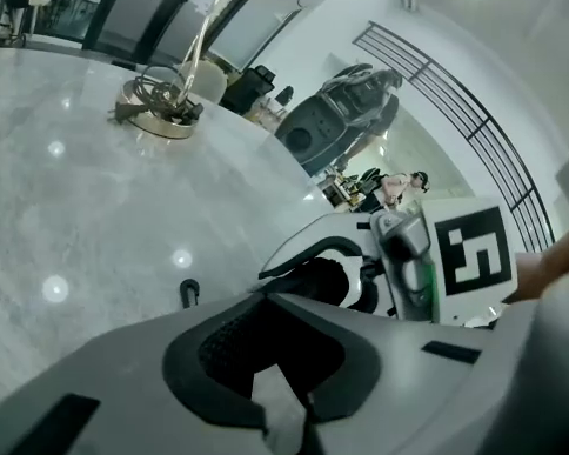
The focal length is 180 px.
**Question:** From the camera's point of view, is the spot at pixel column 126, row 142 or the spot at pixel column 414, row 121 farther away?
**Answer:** spot at pixel column 414, row 121

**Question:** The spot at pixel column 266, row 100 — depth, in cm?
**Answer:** 272.0

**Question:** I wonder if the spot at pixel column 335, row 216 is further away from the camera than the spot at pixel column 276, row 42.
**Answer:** no

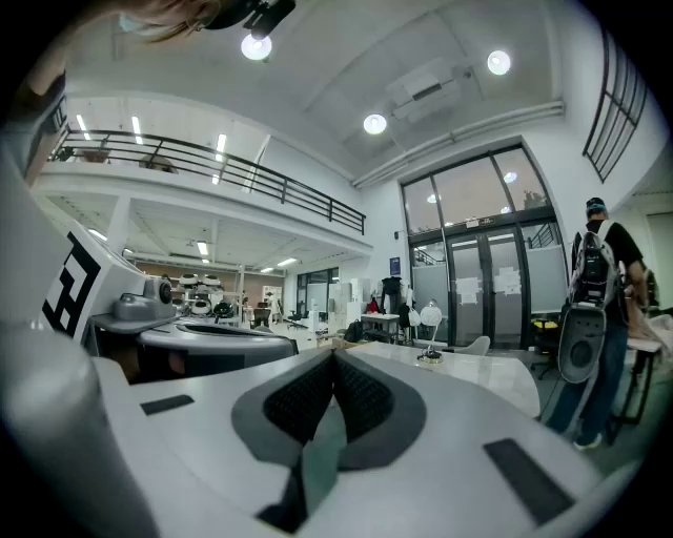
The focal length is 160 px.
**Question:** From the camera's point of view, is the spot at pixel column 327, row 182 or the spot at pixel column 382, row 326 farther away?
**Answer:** spot at pixel column 327, row 182

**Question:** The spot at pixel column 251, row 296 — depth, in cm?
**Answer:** 520.3

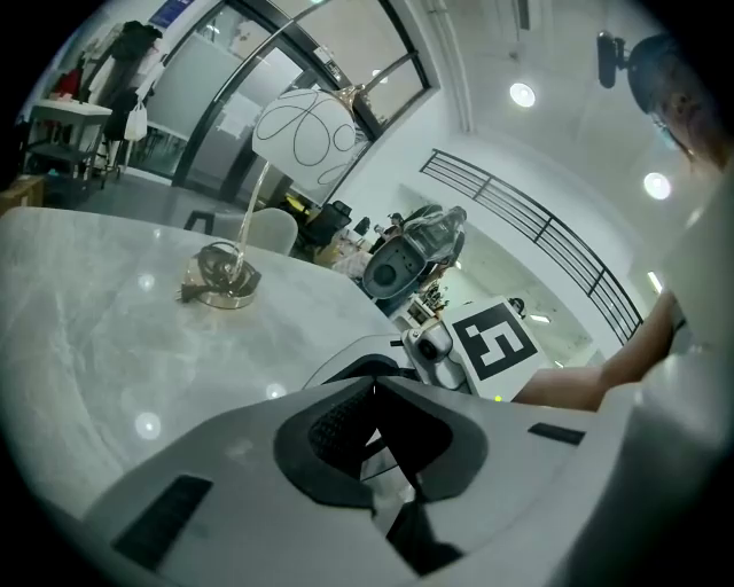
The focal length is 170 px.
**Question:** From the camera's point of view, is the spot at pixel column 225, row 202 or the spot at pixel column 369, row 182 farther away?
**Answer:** spot at pixel column 369, row 182

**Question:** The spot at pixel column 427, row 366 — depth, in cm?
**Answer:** 13.7

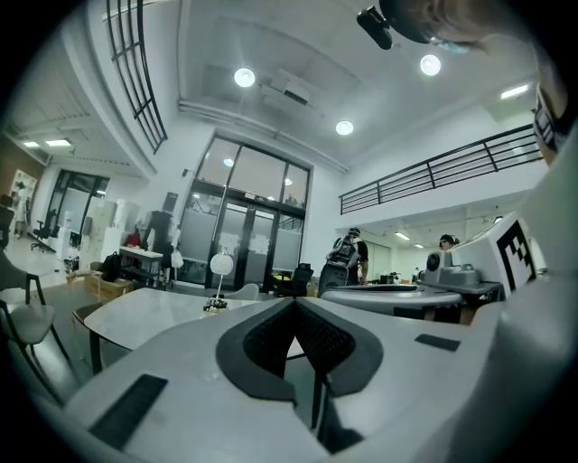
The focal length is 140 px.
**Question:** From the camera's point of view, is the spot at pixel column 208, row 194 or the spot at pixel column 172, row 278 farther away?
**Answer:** spot at pixel column 208, row 194

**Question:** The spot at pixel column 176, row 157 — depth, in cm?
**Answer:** 251.1

